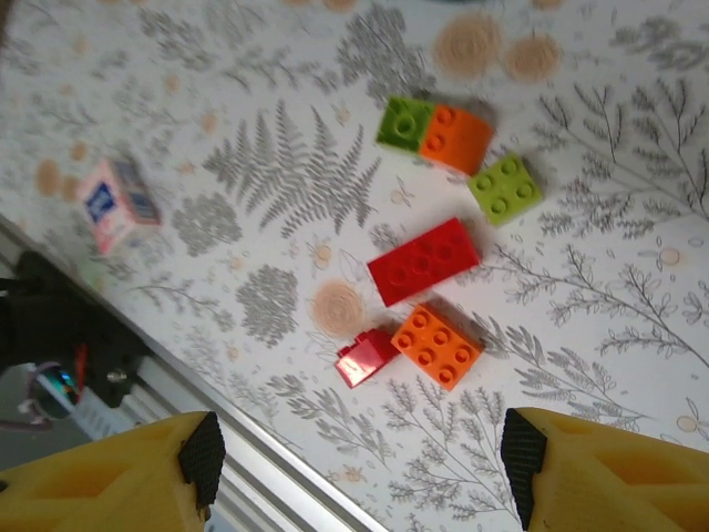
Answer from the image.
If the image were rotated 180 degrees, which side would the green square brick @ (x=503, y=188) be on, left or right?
left
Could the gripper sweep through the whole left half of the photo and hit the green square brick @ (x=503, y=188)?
no
